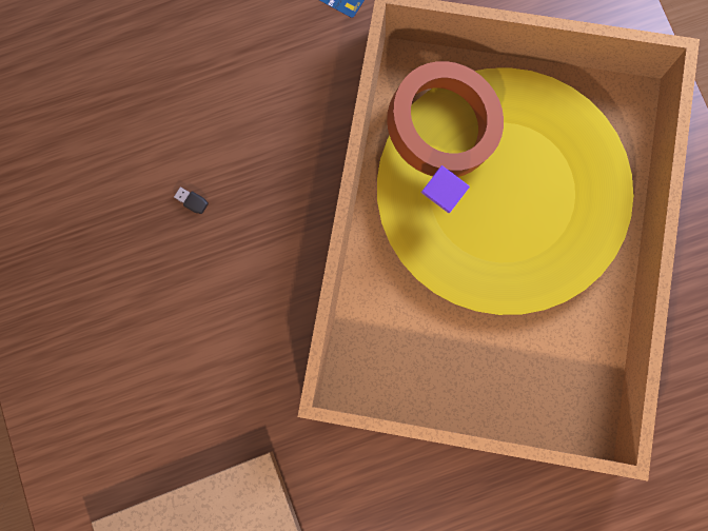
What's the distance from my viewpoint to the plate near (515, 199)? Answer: About 82.5 centimetres
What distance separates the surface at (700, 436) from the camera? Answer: About 78.8 centimetres
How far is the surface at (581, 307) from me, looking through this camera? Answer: About 80.9 centimetres
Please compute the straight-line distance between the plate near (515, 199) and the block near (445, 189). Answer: About 9.9 centimetres
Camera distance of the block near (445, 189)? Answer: About 76.2 centimetres
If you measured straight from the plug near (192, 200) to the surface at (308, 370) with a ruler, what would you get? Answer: About 22.0 centimetres
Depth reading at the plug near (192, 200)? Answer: About 83.3 centimetres
